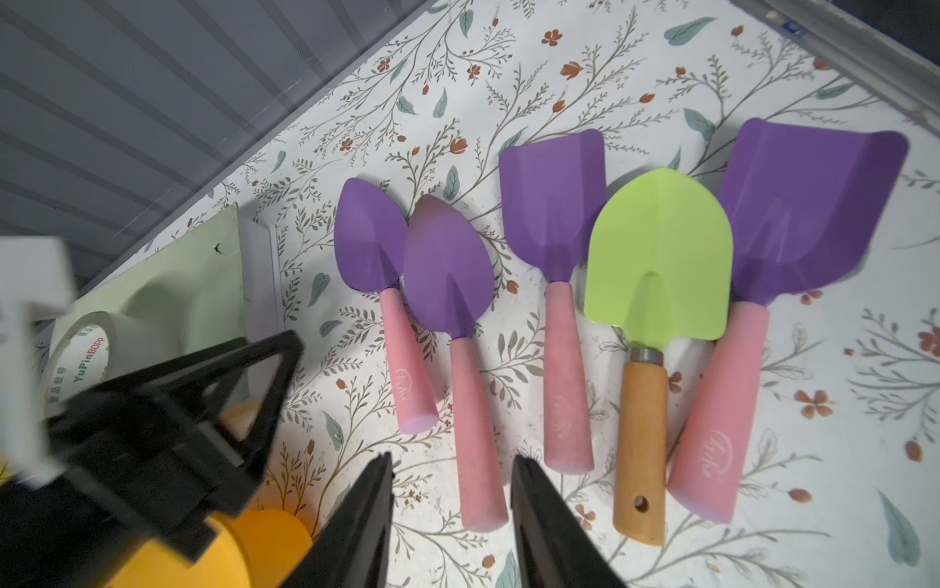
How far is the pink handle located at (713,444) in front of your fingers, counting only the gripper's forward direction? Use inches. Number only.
1.8

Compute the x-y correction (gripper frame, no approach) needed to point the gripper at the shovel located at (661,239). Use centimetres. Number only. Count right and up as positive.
[+12.5, +2.2]

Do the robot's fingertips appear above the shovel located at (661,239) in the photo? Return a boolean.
false

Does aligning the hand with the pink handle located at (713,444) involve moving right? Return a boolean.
true

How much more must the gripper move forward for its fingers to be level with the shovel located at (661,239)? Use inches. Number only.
5.2

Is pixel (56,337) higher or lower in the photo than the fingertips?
higher

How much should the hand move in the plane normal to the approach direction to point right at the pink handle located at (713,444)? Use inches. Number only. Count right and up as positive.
[+4.7, -1.7]

